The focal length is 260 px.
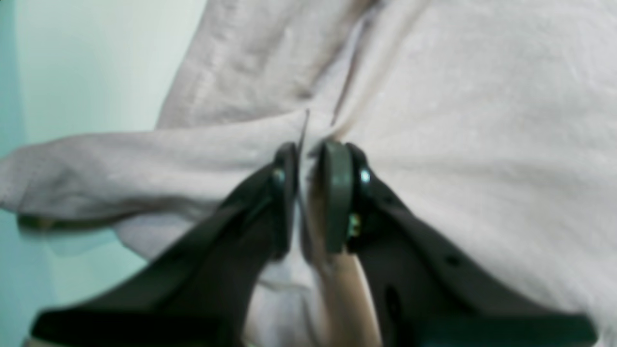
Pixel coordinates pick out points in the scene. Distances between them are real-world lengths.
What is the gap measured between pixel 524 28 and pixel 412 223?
0.125 metres

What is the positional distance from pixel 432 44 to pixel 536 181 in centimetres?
8.3

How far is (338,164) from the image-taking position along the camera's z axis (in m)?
0.098

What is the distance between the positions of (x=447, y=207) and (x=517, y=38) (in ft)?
0.296

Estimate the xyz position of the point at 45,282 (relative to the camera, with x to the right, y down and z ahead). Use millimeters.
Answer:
(-132, 52, 126)

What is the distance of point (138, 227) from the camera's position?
0.408ft

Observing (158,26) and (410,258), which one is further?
(158,26)

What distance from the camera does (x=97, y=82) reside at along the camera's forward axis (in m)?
0.122

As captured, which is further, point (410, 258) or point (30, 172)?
point (30, 172)

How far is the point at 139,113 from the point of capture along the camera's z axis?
12.2 centimetres

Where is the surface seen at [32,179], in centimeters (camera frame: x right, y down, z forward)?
(-12.6, 0.1, 11.5)

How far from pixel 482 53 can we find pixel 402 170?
71 mm

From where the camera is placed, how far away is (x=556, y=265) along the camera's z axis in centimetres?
12.2

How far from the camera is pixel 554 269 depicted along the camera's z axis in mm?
121

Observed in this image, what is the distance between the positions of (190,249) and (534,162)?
5.85 inches

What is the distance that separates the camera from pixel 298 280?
0.118m

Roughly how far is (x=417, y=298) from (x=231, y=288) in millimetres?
50

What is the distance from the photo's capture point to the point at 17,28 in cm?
12.4

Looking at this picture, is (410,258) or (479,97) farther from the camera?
(479,97)

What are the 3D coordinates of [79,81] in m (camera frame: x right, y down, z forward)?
(-0.111, -0.045, 0.122)

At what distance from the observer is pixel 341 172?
0.096 meters
